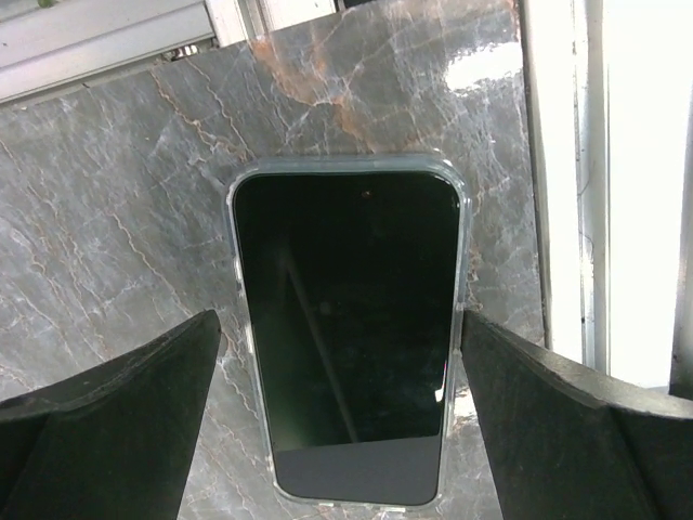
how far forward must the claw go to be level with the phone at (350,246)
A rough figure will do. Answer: 1 centimetre
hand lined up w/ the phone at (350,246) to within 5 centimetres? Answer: yes
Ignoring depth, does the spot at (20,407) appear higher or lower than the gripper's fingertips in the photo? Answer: lower
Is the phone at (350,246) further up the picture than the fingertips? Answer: yes
